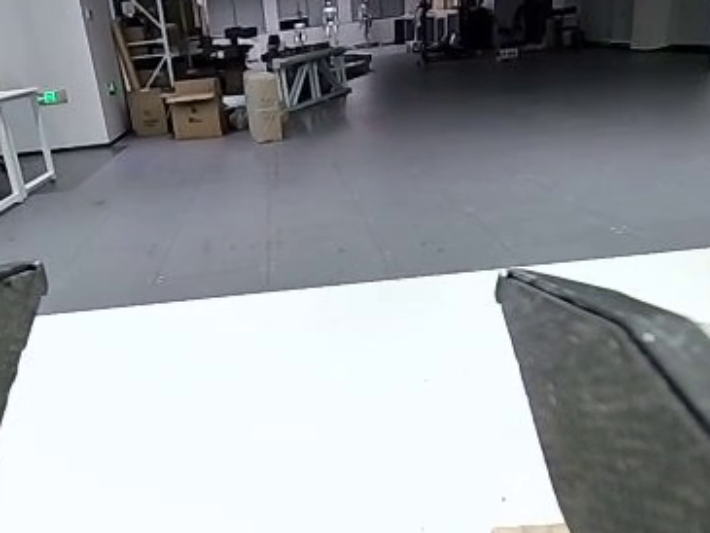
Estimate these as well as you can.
[request] Depth to the spot at pixel (668, 432), please.
[reply] about 6.6 centimetres
[request] Depth to the spot at pixel (547, 288), please.
[reply] about 8.8 centimetres
[request] Depth to the spot at pixel (265, 481), please.
[reply] about 29.1 centimetres
[request] Depth to the spot at pixel (390, 477), please.
[reply] about 29.1 centimetres
[request] Depth to the spot at pixel (300, 409), please.
[reply] about 34.4 centimetres
